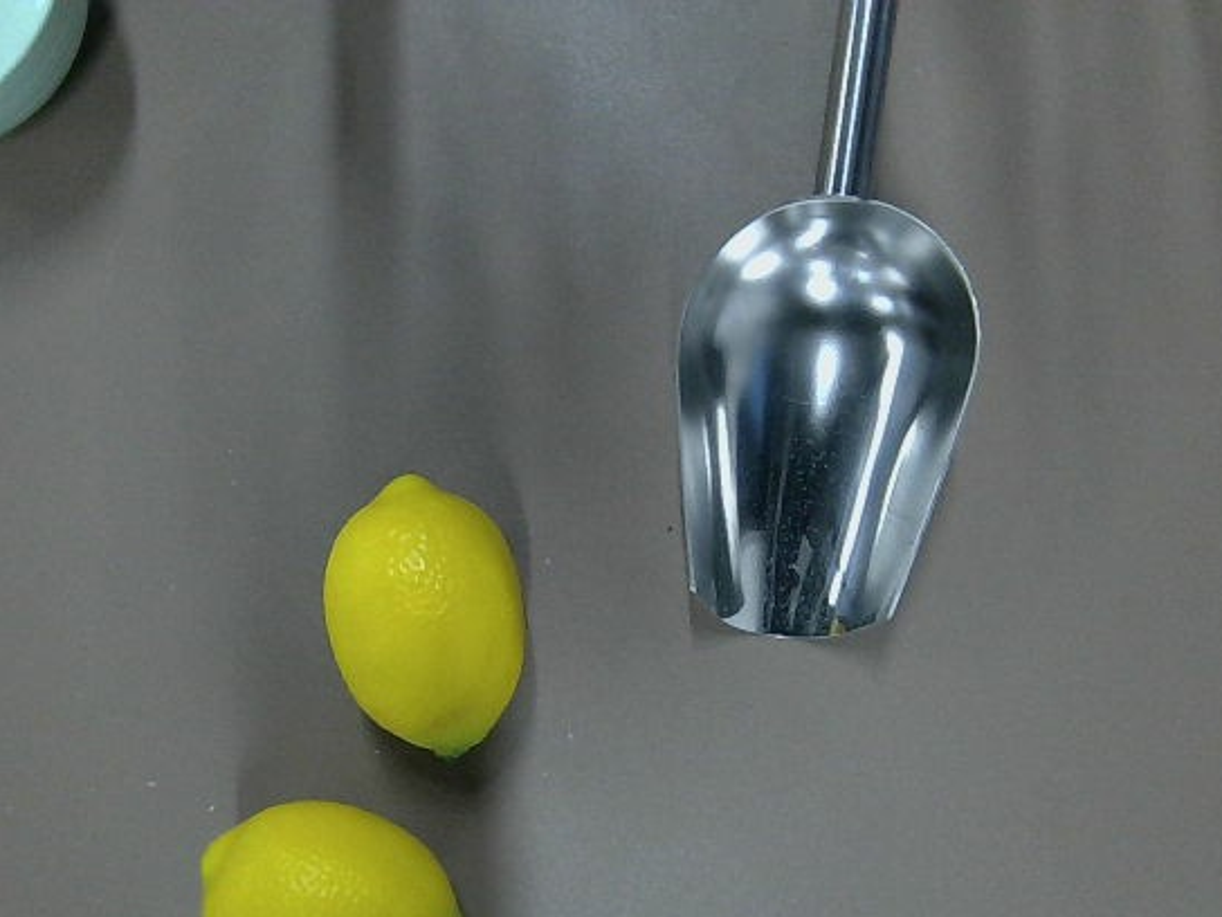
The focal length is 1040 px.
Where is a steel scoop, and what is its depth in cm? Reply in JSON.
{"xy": [823, 419], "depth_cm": 34.6}
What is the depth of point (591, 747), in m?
0.378
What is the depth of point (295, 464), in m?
0.388
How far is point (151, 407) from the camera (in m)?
0.391
